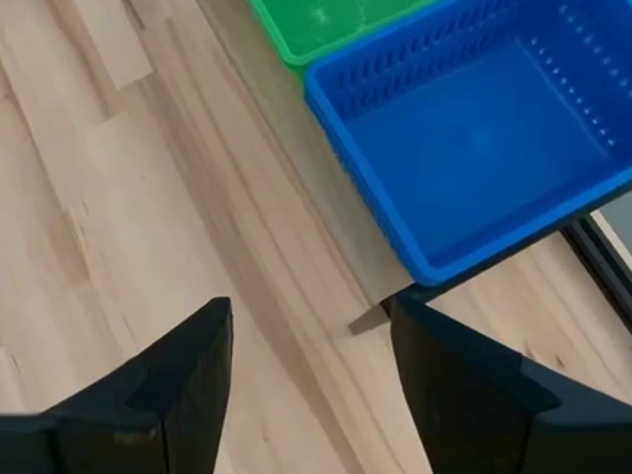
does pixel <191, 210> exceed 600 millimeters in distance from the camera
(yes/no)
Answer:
No.
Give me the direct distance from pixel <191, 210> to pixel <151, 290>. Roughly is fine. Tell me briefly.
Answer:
Around 81 millimeters, point to point.
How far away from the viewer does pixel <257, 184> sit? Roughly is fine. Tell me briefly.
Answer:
Around 436 millimeters.
